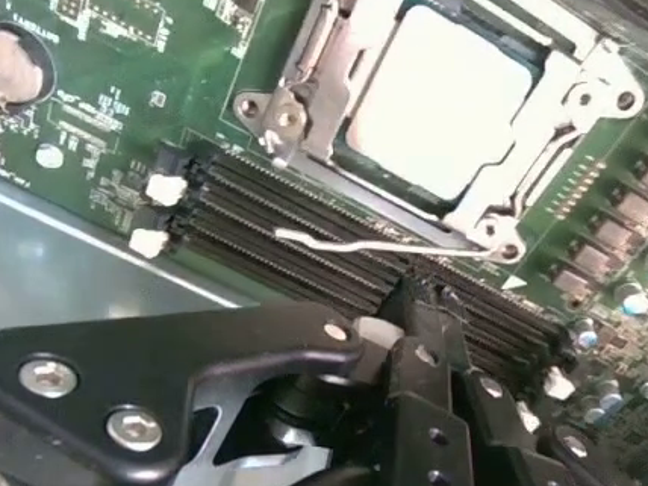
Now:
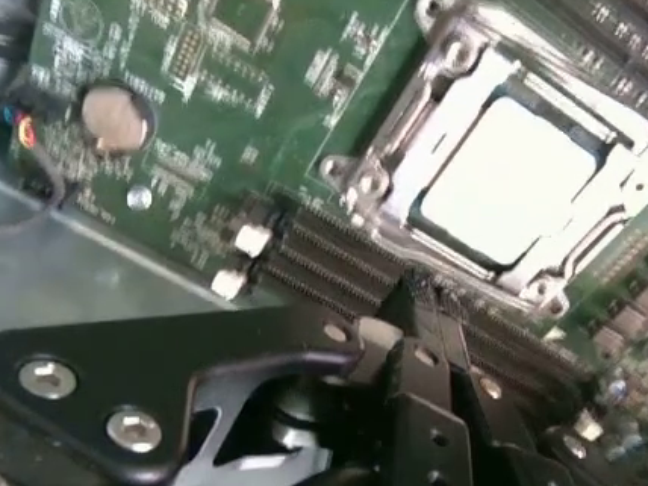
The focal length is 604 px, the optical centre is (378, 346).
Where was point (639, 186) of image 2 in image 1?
[585, 100]
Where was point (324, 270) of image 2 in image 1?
[254, 225]
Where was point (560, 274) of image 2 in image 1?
[510, 211]
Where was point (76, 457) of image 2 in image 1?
on the gripper
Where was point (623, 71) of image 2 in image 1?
out of view
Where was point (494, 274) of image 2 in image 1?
[437, 217]
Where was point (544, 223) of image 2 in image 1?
[482, 151]
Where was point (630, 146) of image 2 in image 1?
[570, 51]
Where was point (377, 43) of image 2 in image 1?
out of view
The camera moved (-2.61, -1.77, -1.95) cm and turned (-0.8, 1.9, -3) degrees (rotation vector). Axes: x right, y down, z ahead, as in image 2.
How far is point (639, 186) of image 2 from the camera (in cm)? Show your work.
Match in image 1: (585, 100)
Lens distortion: small
Corrected for the turn = (585, 100) rotated by (0.8, -1.9, 3) degrees = (577, 104)
Parallax in y = 104 - 186 = -82 px
Pixels from centre = 104 - 346 = -242 px
Depth = (focal length * move down - pixels from centre * move ahead) / parallax = (604 * (-1.77) - (-242) * (-1.95)) / (-82) = (-1069.08 - 471.9) / (-82) = -1540.98 / (-82) = 18.8 cm
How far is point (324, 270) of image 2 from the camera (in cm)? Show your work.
Match in image 1: (254, 225)
Lens distortion: small
Corrected for the turn = (254, 225) rotated by (0.8, -1.9, 3) degrees = (239, 208)
Parallax in x = 239 - 324 = -85 px
Pixels from centre = 239 - 378 = -139 px
Depth = (focal length * move right - pixels from centre * move ahead) / parallax = (604 * (-2.61) - (-139) * (-1.95)) / (-85) = (-1576.44 - 271.05) / (-85) = -1847.49 / (-85) = 21.7 cm
